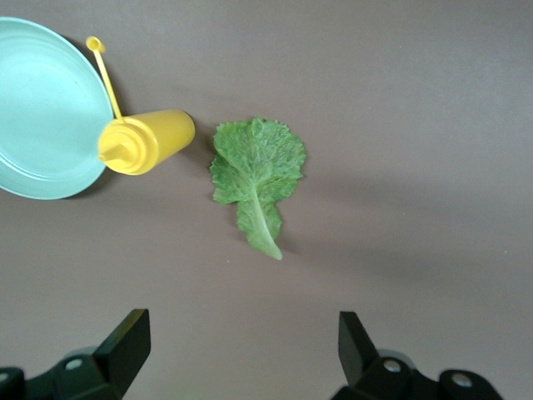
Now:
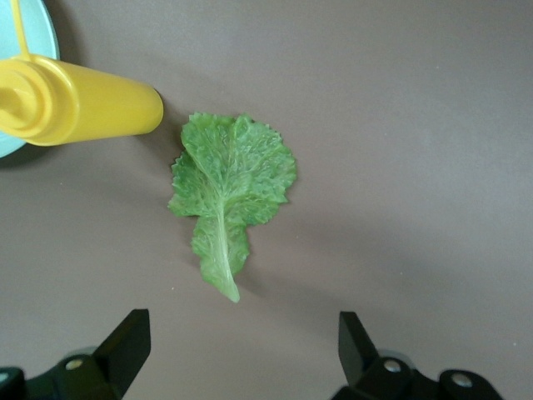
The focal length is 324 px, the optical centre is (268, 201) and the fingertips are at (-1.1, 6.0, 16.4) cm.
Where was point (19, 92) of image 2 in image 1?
[125, 145]
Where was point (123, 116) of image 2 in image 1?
[176, 140]
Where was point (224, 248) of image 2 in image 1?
[263, 221]
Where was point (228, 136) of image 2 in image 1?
[248, 135]
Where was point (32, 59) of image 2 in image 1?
[124, 121]
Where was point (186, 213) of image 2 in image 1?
[229, 201]
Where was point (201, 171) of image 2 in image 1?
[234, 167]
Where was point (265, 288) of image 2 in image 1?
[300, 246]
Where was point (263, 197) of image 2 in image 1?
[284, 177]
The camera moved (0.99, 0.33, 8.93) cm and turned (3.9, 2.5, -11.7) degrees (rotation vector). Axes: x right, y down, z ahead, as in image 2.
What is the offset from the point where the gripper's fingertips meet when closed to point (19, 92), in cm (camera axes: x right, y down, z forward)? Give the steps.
Same point in image 1: (125, 145)
Lens distortion: small
Without the rotation = (125, 145) rotated by (-3.9, -2.5, 11.7) degrees = (122, 137)
Parallax in x = 122 - 19 = 103 px
Pixels from centre = 122 - 268 = -146 px
Depth = (focal length × move right - pixels from centre × move ahead) / parallax = (324 × 0.99 - (-146) × 8.93) / 103 = (320.76 - (-1303.78)) / 103 = 1624.54 / 103 = 15.8 cm
Right of the camera = (x - centre x) × depth / focal length = (19 - 268) × 15.8 / 324 = -12.1 cm
Down from the camera = (y - centre y) × depth / focal length = (92 - 201) × 15.8 / 324 = -5.3 cm
From the fingertips = (right, down, depth) - fingertips = (-12.1, -5.3, 15.8) - (-1.1, 6.0, 16.4) = (-11.0, -11.3, -0.6) cm
Between the fingers? no
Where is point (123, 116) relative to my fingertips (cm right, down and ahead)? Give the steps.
Same point in image 1: (176, 140)
Lens distortion: small
Without the rotation = (176, 140) rotated by (-3.9, -2.5, 11.7) degrees = (174, 143)
Parallax in x = 174 - 123 = 51 px
Pixels from centre = 174 - 268 = -94 px
Depth = (focal length × move right - pixels from centre × move ahead) / parallax = (324 × 0.99 - (-94) × 8.93) / 51 = (320.76 - (-839.42)) / 51 = 1160.18 / 51 = 22.7 cm
Right of the camera = (x - centre x) × depth / focal length = (123 - 268) × 22.7 / 324 = -10.2 cm
Down from the camera = (y - centre y) × depth / focal length = (116 - 201) × 22.7 / 324 = -6.0 cm
From the fingertips = (right, down, depth) - fingertips = (-10.2, -6.0, 22.7) - (-1.1, 6.0, 16.4) = (-9.1, -12.0, 6.3) cm
Between the fingers? no
